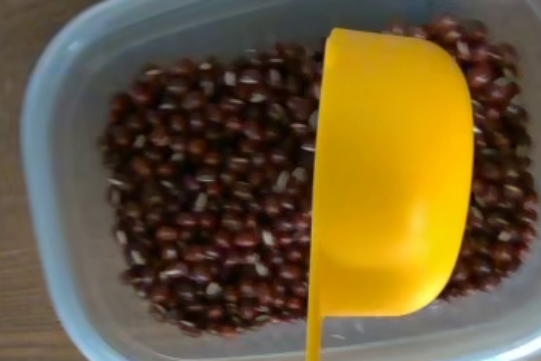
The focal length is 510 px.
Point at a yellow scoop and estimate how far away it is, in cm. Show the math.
Position in the image: (396, 116)
Endpoints: (312, 229), (460, 239)
Size in pixels = √((460 - 312)² + (239 - 229)²) = 148 px
Physical size ≈ 3.1 cm
Depth = focal length · physical size / size in pixels = 510 · 3.1 / 148 = 10.7 cm
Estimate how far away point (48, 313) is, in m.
0.236
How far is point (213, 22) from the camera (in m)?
0.147
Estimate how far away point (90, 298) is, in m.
0.154
